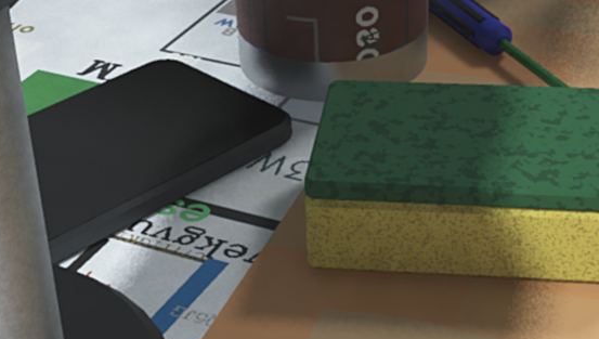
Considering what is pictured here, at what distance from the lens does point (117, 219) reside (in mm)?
415

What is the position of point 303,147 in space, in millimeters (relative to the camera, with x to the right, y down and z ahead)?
(1, -7, 457)

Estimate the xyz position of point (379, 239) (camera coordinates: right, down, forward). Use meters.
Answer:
(0.022, 0.019, 0.388)

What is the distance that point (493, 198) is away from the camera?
376mm

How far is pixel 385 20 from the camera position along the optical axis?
47.1cm

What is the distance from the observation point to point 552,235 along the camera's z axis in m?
0.38

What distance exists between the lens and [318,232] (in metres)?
0.39

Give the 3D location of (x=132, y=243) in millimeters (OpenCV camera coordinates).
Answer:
(-49, 22, 414)

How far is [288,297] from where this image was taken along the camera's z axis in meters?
0.39

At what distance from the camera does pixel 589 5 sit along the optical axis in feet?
1.76

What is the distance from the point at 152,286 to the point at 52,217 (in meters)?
0.04

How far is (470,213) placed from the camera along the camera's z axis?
0.38m

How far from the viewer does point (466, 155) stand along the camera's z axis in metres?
0.39
